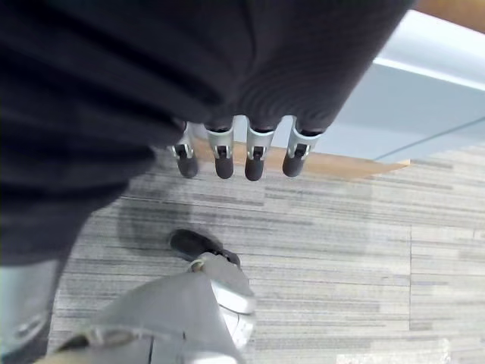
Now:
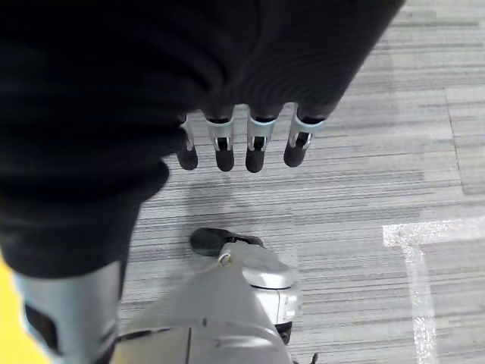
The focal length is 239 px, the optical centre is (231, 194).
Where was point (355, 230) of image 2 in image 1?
[311, 357]
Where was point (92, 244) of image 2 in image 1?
on the gripper
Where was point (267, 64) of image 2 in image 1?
on the gripper
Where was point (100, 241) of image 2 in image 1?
on the gripper
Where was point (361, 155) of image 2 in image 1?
[329, 280]
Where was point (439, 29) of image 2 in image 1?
[418, 166]
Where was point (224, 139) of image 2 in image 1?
moved
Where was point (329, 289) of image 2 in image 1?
out of view
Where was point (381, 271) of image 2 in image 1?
out of view
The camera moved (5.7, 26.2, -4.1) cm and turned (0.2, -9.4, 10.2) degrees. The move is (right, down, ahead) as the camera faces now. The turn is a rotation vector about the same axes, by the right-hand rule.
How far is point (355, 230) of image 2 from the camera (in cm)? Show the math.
Match in image 1: (311, 357)
Lens distortion: small
Corrected for the turn = (311, 357) rotated by (-0.2, 9.4, -10.2) degrees = (389, 350)
Disparity in y = 350 - 230 = 120 px
Pixels from centre = 350 - 194 = 156 px
Depth = (focal length · move down - pixels from centre · move ahead) / disparity = (239 · 26.2 - 156 · (-4.1)) / 120 = (6261.8 - (-639.6)) / 120 = 6901.4 / 120 = 57.5 cm
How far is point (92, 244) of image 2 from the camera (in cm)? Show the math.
Match in image 1: it moves with the camera, so can't triangulate
Depth by eye ≈ 6.4 cm
